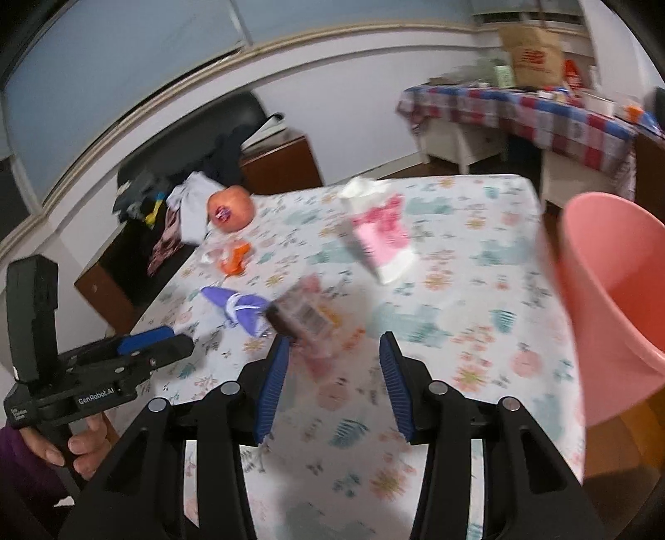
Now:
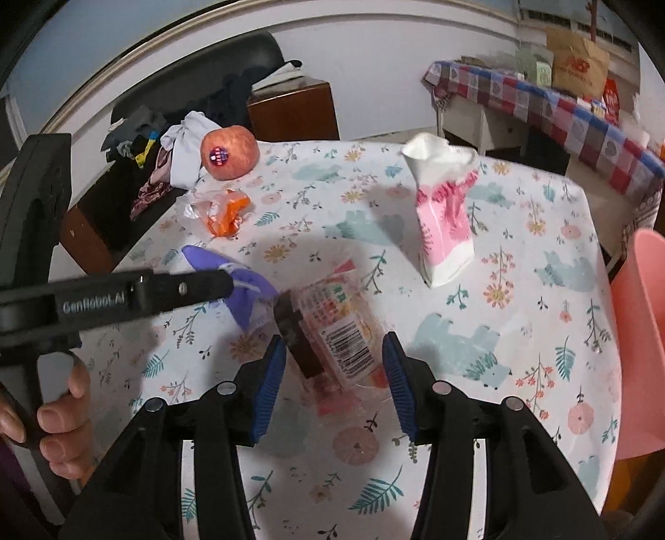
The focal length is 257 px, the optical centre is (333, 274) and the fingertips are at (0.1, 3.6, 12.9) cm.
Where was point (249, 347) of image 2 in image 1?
[258, 344]
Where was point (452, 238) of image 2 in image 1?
[392, 246]
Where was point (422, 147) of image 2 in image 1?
[354, 188]
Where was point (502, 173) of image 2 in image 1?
[448, 187]
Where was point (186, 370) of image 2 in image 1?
[213, 367]
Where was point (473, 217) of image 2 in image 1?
[420, 228]
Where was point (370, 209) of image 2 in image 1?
[340, 239]
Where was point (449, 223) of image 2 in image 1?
[385, 236]
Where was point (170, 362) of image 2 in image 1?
[200, 365]
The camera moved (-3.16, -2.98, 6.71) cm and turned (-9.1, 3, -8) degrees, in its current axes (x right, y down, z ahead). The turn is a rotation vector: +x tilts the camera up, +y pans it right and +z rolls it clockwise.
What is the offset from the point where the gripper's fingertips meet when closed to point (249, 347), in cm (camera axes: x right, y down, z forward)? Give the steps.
Match in image 1: (258, 344)
Lens distortion: small
Without the rotation = (258, 344) rotated by (9.1, -3, 8) degrees = (239, 291)
Shift in y = 291 - 347 = -56 px
Pixels from centre = 291 - 274 = 17 px
Depth = (focal length * move down - pixels from centre * move ahead) / shift = (257 * (-2.98) - 17 * 6.71) / (-56) = (-765.86 - 114.07) / (-56) = -879.93 / (-56) = 15.7 cm
Right of the camera ≈ -5.5 cm
Down from the camera ≈ 4.8 cm
Offset = (right, down, depth) - fingertips = (-5.5, 4.8, 15.7) - (0.1, 3.6, 12.9) = (-5.6, 1.2, 2.8) cm
If I closed now, would that point be between the fingertips? no
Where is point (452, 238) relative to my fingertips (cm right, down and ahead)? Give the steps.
Match in image 1: (392, 246)
Lens distortion: too large to triangulate
Depth by eye ≈ 15.2 cm
Right of the camera ≈ 7.7 cm
Down from the camera ≈ -2.3 cm
Offset = (right, down, depth) - fingertips = (7.7, -2.3, 15.2) - (0.1, 3.6, 12.9) = (7.6, -5.9, 2.3) cm
If I closed now, would that point be between the fingertips? no
